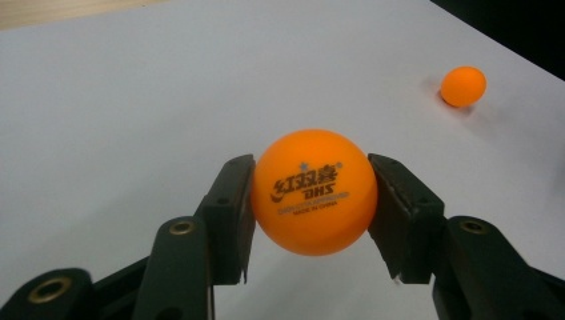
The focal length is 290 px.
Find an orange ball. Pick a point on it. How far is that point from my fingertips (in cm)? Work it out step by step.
Where the fingertips would meet: pixel (307, 179), depth ~ 11.4 cm
Orange ball: pixel (464, 84), depth ~ 28.1 cm
Forward = object depth - fingertip depth = 28.1 - 11.4 = 16.7 cm
Right of the fingertips ~ 16.8 cm
Down from the fingertips ~ -8.1 cm
Total distance = sqrt(forward**2 + right**2 + down**2) = sqrt(16.7**2 + 16.8**2 + (-8.1)**2) = 25.0 cm
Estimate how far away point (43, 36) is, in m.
0.242
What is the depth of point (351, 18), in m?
0.367
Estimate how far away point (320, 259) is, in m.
0.183
